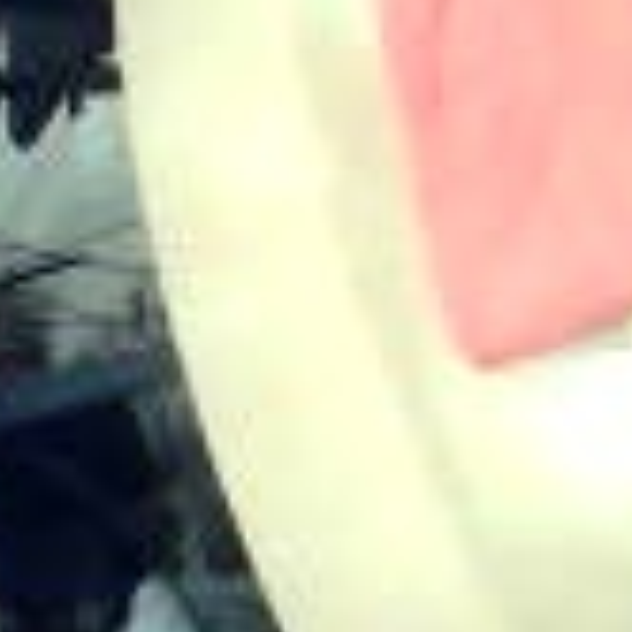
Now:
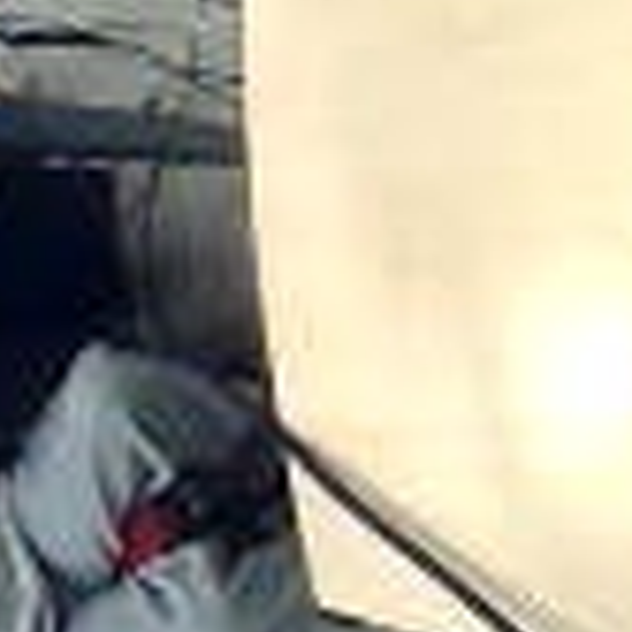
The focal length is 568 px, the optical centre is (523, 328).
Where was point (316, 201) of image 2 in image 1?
out of view
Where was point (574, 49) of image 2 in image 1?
out of view
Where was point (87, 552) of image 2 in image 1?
out of view
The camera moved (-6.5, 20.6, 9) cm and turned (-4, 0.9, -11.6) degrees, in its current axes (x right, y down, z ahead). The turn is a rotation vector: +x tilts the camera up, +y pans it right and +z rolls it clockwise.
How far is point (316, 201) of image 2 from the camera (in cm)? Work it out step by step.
Match in image 1: out of view, so can't triangulate
Depth ~ 20.1 cm
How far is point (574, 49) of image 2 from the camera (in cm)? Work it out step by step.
Match in image 1: out of view, so can't triangulate
Depth ~ 15.5 cm
